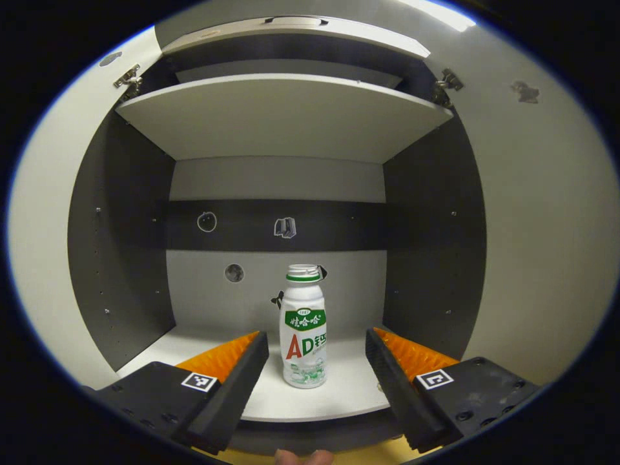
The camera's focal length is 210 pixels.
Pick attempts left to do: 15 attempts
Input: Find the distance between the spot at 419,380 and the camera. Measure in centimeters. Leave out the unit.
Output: 5.9
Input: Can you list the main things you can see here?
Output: I can see a white bottle with a green and red label, an open cabinet with dark side panels and a pale shelf, metal hinges, and two gripper jaws with orange parts and black-and-white markers.
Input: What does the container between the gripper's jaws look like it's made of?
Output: It looks like it's made of plastic.
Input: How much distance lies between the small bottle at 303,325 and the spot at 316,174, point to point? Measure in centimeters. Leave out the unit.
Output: 36.9
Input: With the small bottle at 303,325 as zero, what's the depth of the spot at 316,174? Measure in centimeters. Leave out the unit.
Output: 24.8
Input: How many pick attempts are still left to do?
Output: There are 15 attempts left to do.
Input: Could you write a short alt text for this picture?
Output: Fisheye view of a gripper with orange and black jaws reaching toward a white bottle inside an open cabinet.
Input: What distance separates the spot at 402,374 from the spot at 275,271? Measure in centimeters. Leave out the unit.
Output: 38.2
